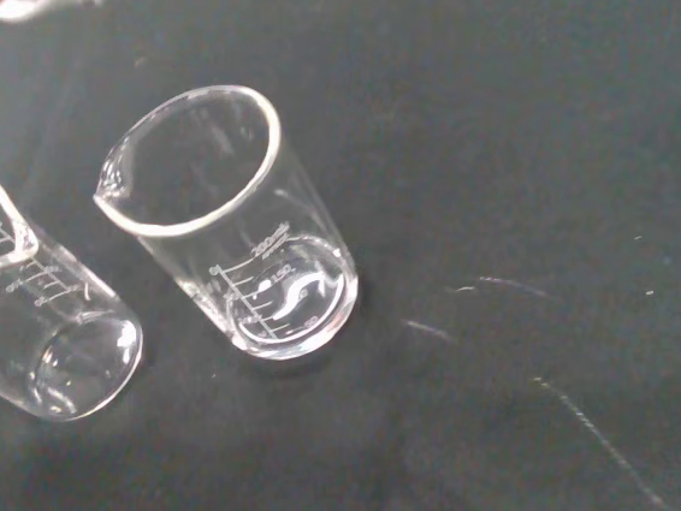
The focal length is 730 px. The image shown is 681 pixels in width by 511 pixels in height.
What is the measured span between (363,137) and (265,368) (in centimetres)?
12.9

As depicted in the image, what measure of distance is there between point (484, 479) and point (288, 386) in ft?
0.286

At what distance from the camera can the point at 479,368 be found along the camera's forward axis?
275 millimetres

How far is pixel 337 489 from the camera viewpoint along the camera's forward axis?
0.266 meters

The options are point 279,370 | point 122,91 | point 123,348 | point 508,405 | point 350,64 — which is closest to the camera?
point 508,405

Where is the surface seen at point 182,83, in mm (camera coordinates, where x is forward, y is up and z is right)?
(443, 104, -95)

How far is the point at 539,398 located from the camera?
0.261 meters

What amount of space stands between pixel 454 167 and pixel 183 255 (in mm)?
143

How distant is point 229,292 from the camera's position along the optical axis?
0.267 metres

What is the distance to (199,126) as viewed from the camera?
0.917 ft

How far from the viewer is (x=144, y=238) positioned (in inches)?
9.56

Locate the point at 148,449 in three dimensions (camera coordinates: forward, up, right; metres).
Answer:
(0.303, -0.080, -0.079)

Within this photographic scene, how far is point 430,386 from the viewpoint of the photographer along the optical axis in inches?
10.92

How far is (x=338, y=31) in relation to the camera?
16.58 inches

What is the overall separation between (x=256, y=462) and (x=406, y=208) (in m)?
0.128

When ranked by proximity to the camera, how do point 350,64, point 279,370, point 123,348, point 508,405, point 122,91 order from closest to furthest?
point 508,405 < point 279,370 < point 123,348 < point 350,64 < point 122,91

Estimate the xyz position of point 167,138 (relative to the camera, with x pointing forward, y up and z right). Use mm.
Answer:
(280, 45, -66)

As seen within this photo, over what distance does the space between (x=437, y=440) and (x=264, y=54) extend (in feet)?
0.858

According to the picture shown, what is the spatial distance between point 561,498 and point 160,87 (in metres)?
0.330

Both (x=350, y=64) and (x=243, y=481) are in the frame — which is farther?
(x=350, y=64)

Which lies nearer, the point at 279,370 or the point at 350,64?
the point at 279,370

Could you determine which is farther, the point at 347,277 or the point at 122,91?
the point at 122,91

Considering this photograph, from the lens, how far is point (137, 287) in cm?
35.8
